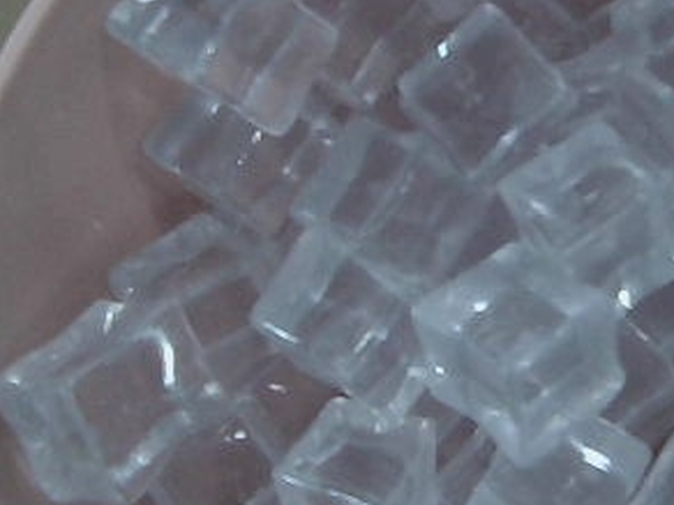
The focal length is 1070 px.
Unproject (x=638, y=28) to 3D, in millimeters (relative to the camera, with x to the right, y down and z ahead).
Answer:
(49, -36, 169)

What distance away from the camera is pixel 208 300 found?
0.185 metres

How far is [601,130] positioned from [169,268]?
7.5 cm

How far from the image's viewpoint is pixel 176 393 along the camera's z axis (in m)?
0.184

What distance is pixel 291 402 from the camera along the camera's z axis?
0.619 feet

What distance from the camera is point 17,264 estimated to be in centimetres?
17.3

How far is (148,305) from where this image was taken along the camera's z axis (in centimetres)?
18.4

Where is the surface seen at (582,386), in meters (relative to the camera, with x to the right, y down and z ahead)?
(0.038, 0.021, 0.166)

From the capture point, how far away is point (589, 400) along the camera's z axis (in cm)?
16.7

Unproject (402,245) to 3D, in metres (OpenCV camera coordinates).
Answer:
(0.011, -0.001, 0.178)

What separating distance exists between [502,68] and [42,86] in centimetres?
7.1

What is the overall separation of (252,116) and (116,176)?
1.00 inches

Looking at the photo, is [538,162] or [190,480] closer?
[538,162]

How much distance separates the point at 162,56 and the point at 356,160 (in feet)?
0.116

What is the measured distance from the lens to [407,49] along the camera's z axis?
0.583 ft

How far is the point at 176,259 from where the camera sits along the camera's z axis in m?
0.187

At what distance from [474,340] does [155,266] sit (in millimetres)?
56

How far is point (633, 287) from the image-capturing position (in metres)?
0.165

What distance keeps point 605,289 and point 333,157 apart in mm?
50
